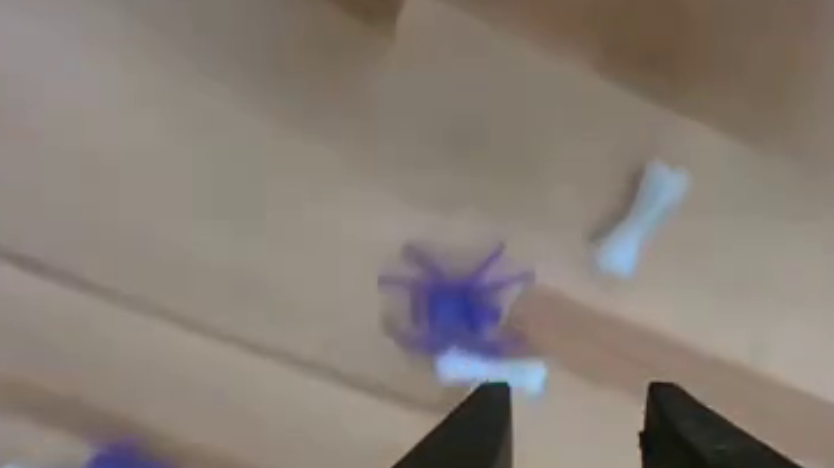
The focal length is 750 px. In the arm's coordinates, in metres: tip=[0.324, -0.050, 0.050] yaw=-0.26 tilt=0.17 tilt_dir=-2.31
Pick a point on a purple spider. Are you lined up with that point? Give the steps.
Purple spider: at (450, 302)
Going straight down, the gripper lands at: (591, 255)
Error right in the picture: about -0.030 m
Error up in the picture: about -0.011 m
Picture right, in the arm's axes = (cos(yaw), sin(yaw)) = (cos(-0.26), sin(-0.26)) = (0.966, -0.257)
Picture up, in the arm's axes = (-sin(yaw), cos(yaw)) = (0.257, 0.966)
Move = error right * picture right + error up * picture up = -0.030 * (0.966, -0.257) + (-0.011) * (0.257, 0.966) = (-0.032, -0.003) m
Target = tip + move = (0.324, -0.050) + (-0.032, -0.003) = (0.292, -0.053) m
Distance to move = sqrt((-0.032)^2 + (-0.003)^2) = 0.032 m
Lined up (within 0.02 m)? 0.032 >= 0.02, so no
